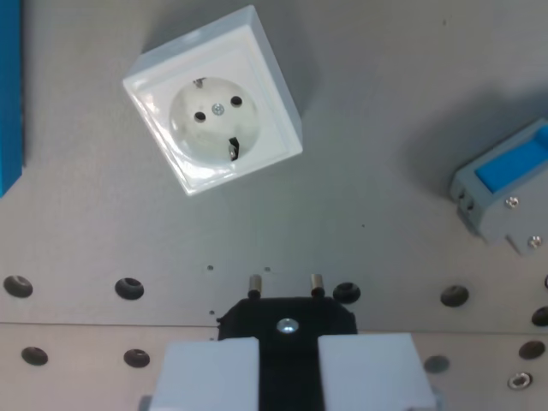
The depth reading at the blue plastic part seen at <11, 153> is 27.0 cm.
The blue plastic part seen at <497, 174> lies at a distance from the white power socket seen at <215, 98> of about 15.0 cm.
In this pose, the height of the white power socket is 5.1 cm.
